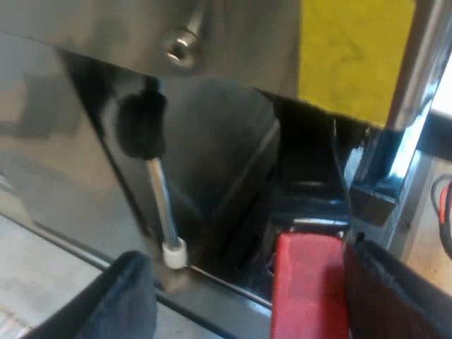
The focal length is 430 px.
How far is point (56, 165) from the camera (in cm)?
24.5
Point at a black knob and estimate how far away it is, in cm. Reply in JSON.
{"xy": [142, 123], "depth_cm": 18.1}
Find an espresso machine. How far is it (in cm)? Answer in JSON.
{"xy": [234, 43], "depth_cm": 12.1}
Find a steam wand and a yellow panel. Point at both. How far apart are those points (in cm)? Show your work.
Steam wand: at (160, 205), depth ≈ 23.0 cm
Yellow panel: at (354, 50), depth ≈ 10.4 cm
Difference in the image plane ≈ 8.1 cm
Depth difference = 23.0 − 10.4 = 12.6 cm
Distance = √(difference in the image plane² + depth difference²) = √(8.1² + 12.6²) = 15.0 cm
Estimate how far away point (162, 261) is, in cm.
27.0
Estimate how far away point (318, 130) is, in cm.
15.6
